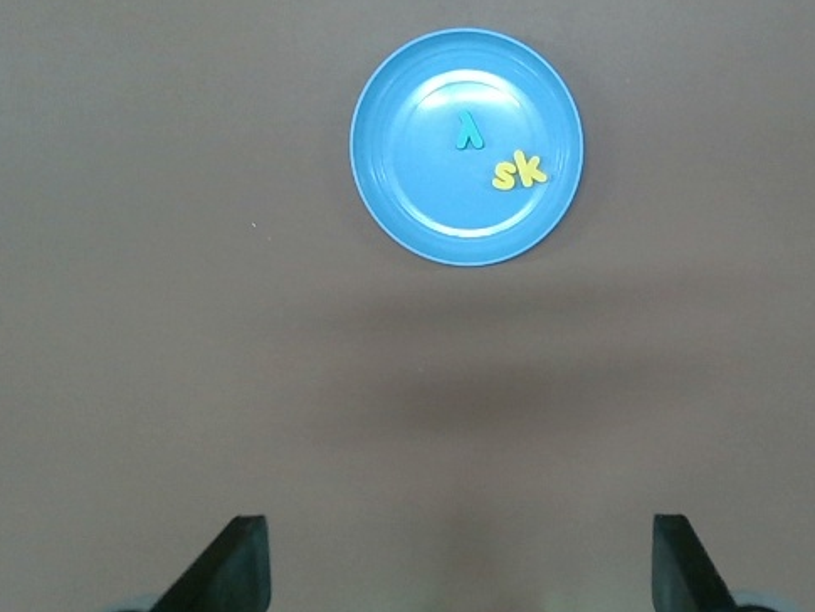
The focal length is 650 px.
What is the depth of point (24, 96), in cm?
56.1
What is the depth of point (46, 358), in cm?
61.2
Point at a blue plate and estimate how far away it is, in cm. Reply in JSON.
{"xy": [410, 194], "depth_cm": 57.2}
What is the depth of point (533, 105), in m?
0.554
